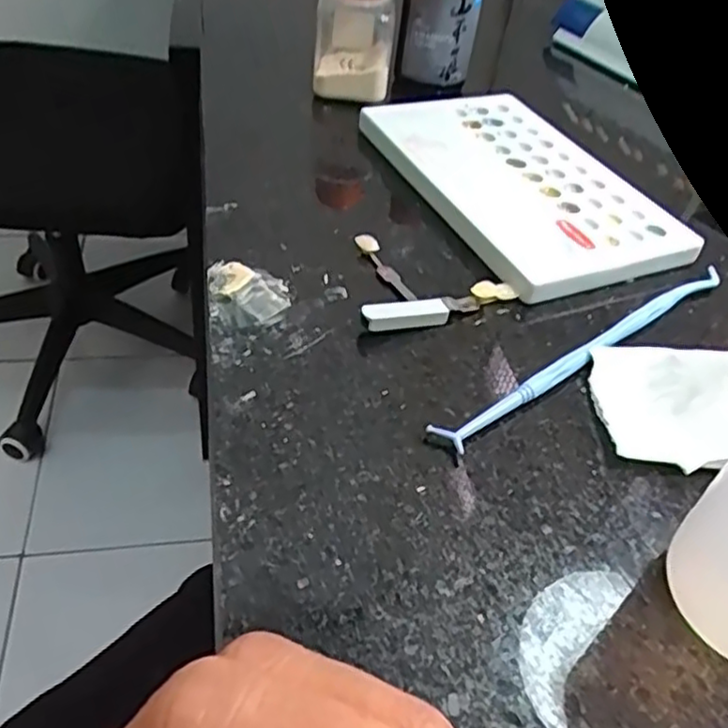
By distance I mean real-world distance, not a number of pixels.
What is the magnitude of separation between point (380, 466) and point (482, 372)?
0.197 ft

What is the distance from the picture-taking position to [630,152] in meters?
0.533

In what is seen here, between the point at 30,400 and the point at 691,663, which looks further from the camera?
the point at 30,400

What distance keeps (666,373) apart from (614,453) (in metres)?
0.049

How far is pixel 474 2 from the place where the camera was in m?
0.378

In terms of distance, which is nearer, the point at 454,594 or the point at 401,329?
the point at 454,594

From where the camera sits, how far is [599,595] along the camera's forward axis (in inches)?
7.41

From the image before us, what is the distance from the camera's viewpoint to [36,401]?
1.111 meters

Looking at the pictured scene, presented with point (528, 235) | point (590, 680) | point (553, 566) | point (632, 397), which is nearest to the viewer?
point (590, 680)

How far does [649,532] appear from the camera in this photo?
204 mm

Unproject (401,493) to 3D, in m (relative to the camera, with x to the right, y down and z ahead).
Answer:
(0.011, 0.038, 0.204)

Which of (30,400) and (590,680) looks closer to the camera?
(590,680)

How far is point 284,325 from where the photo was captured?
252 mm

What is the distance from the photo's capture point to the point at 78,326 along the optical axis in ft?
4.040

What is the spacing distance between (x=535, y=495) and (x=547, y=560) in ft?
0.069

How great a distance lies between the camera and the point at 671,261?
29.9cm

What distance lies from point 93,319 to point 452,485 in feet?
3.790

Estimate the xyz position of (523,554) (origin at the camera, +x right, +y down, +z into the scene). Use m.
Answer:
(0.044, 0.053, 0.194)

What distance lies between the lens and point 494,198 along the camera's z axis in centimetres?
31.2

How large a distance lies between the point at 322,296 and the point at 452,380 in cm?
6.0

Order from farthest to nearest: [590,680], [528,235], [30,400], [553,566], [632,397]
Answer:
1. [30,400]
2. [528,235]
3. [632,397]
4. [553,566]
5. [590,680]

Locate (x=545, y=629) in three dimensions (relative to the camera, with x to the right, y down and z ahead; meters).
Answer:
(0.047, 0.068, 0.179)

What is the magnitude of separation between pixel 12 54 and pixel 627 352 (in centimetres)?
117.2
